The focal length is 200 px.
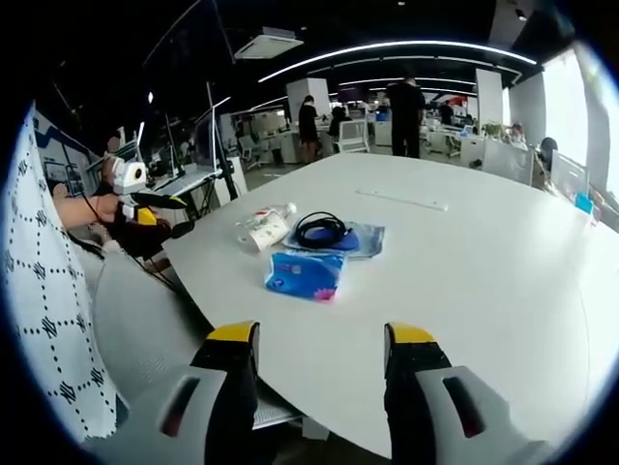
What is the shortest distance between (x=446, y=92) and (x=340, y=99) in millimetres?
3437

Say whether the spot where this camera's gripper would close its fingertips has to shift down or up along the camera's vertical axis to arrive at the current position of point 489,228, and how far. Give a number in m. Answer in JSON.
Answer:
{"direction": "up", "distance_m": 0.076}

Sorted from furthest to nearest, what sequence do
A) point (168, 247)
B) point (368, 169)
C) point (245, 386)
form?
point (368, 169)
point (168, 247)
point (245, 386)

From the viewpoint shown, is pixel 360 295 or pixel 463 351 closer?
pixel 463 351

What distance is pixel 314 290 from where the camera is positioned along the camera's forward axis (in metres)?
0.330

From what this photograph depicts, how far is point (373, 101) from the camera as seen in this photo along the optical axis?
4.503 meters

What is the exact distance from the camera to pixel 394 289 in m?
0.316

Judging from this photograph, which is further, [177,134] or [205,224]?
[177,134]

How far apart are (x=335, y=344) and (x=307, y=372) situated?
0.056 m

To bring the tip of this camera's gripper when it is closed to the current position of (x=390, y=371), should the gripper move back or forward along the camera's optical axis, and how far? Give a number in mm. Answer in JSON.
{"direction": "back", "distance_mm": 54}

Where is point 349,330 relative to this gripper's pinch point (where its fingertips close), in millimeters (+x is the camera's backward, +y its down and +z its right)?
(-137, 79, 32)

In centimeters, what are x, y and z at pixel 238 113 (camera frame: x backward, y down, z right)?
(-471.9, -346.2, -228.8)

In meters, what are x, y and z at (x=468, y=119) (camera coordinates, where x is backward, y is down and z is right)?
(-3.623, -3.056, 3.936)

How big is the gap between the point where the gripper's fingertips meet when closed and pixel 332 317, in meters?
0.175

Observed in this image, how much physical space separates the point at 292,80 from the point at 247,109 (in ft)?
5.097

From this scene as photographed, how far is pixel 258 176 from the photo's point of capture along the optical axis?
12.904 feet

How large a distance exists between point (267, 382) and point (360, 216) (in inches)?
17.25

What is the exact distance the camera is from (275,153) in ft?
14.800

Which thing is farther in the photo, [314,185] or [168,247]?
[314,185]

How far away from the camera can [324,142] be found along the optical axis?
3630mm

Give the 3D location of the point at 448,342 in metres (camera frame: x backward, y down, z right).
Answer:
(-0.212, 0.148, 0.179)

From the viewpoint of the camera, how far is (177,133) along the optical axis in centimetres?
396.3

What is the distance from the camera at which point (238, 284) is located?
37.3 centimetres

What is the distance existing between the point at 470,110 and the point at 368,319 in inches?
248.63

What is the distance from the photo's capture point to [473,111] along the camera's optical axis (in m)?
3.558

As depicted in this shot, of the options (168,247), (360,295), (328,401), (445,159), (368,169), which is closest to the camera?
(328,401)

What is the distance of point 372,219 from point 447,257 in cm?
21.7
